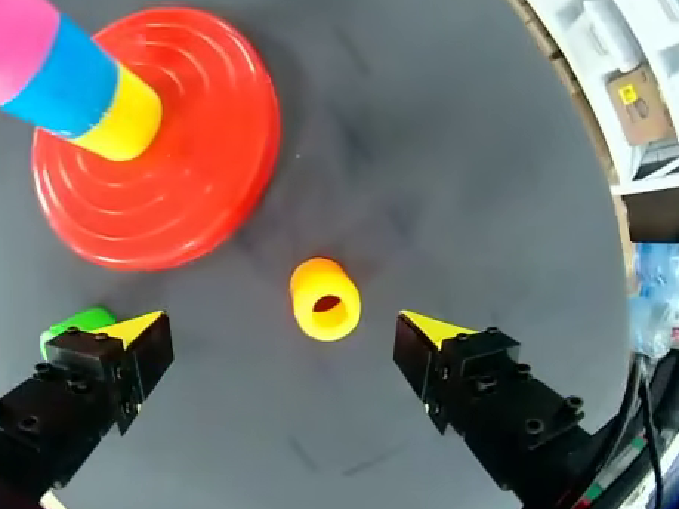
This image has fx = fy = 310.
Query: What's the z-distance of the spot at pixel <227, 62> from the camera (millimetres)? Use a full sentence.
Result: The camera sees the spot at pixel <227, 62> at a depth of 138 millimeters.
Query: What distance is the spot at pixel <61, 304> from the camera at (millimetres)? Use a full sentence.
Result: The spot at pixel <61, 304> lies at roughly 156 millimeters from the camera.
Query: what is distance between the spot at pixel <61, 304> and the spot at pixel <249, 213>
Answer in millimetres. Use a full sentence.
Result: The real-world distance between the spot at pixel <61, 304> and the spot at pixel <249, 213> is approximately 160 millimeters.
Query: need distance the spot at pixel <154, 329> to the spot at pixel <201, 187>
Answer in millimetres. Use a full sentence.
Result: Measured point to point, the spot at pixel <154, 329> and the spot at pixel <201, 187> are 82 millimeters apart.
